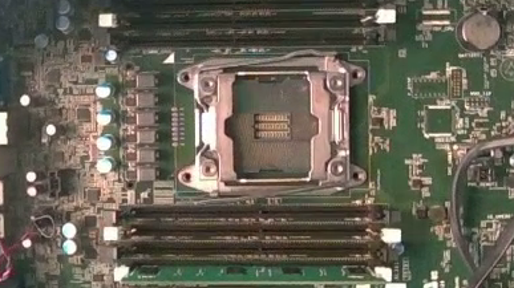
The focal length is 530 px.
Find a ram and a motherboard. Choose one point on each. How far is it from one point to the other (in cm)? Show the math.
Ram: at (250, 272), depth ≈ 27.9 cm
Motherboard: at (429, 191), depth ≈ 28.7 cm
Gap across the image ≈ 10.8 cm
Depth gap = 28.7 − 27.9 = 0.8 cm
Distance = √(gap across the image² + depth gap²) = √(10.8² + 0.8²) = 10.8 cm
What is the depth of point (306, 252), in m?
0.29
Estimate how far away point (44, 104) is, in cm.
29.8
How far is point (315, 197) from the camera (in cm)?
28.9
